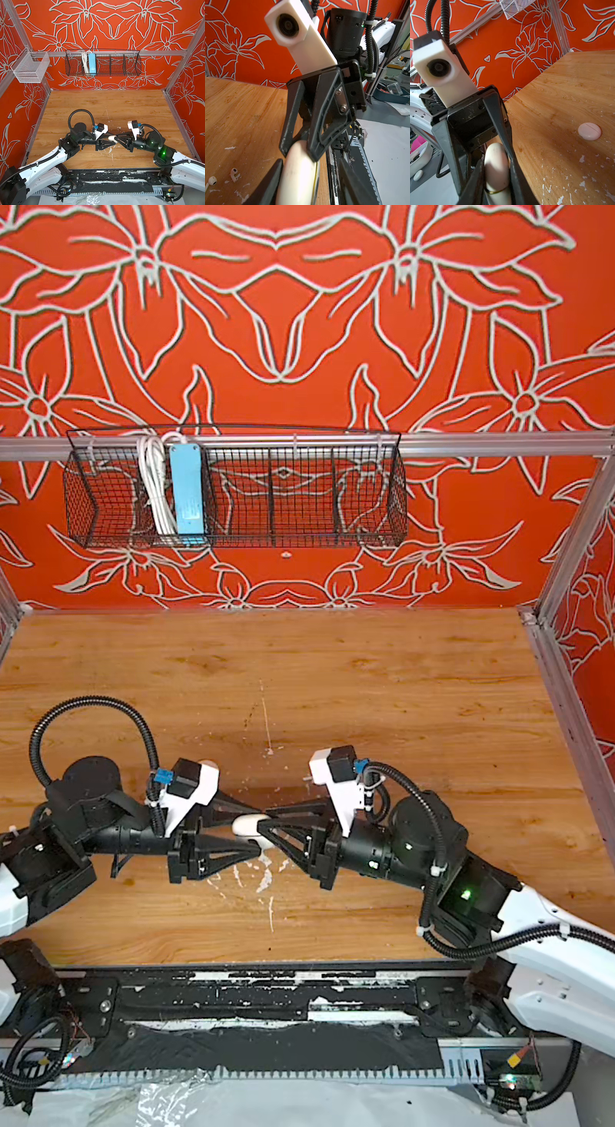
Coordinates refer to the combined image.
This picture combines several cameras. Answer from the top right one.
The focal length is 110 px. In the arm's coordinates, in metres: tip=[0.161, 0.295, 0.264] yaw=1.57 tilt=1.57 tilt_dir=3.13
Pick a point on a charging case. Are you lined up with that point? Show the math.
Charging case: pixel (496, 160)
Where the gripper would land if lowered vertically: (498, 165)
Gap right in the picture ≈ 0.007 m
Gap up in the picture ≈ -0.008 m (measured in the arm's xy plane; from this camera angle, the point appears above the landing spot)
Picture right, in the arm's axes = (cos(yaw), sin(yaw)) = (cos(1.57), sin(1.57)) = (0.001, 1.000)
Picture up, in the arm's axes = (-sin(yaw), cos(yaw)) = (-1.000, 0.001)
Move = gap right × picture right + gap up × picture up = 0.007 × (0.001, 1.000) + (-0.008) × (-1.000, 0.001) = (0.008, 0.007) m
Goal = tip + move = (0.161, 0.295) + (0.008, 0.007) = (0.169, 0.302) m
Distance to move = √(0.008² + 0.007²) = 0.011 m
Lined up (within 0.02 m)? 0.011 < 0.02, so yes
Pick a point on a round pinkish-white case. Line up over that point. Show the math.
Round pinkish-white case: pixel (590, 131)
Where the gripper would land if lowered vertically: (498, 165)
Gap right in the picture ≈ 0.147 m
Gap up in the picture ≈ 0.178 m
Picture right, in the arm's axes = (cos(yaw), sin(yaw)) = (cos(1.57), sin(1.57)) = (0.001, 1.000)
Picture up, in the arm's axes = (-sin(yaw), cos(yaw)) = (-1.000, 0.001)
Move = gap right × picture right + gap up × picture up = 0.147 × (0.001, 1.000) + 0.178 × (-1.000, 0.001) = (-0.178, 0.147) m
Goal = tip + move = (0.161, 0.295) + (-0.178, 0.147) = (-0.017, 0.442) m
Distance to move = √((-0.178)² + 0.147²) = 0.231 m
Lined up before moving (within 0.02 m)? 0.231 ≥ 0.02, so no
